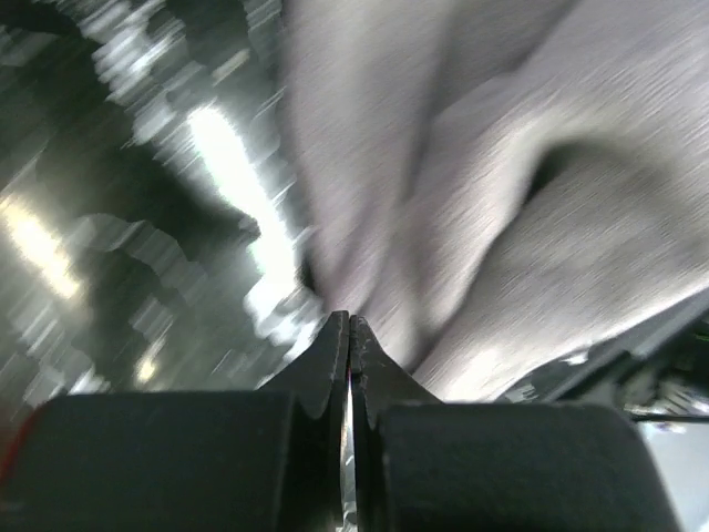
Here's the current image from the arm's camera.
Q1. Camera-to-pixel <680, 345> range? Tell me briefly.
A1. Approximately 0.408 m.

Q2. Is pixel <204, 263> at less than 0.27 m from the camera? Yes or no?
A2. Yes.

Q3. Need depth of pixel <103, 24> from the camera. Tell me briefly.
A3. 0.144 m or so.

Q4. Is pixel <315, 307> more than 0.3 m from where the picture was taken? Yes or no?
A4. No.

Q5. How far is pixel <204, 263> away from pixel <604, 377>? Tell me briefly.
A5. Best guess: 0.361 m.

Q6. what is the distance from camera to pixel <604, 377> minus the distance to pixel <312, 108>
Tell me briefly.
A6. My estimate is 0.198 m.

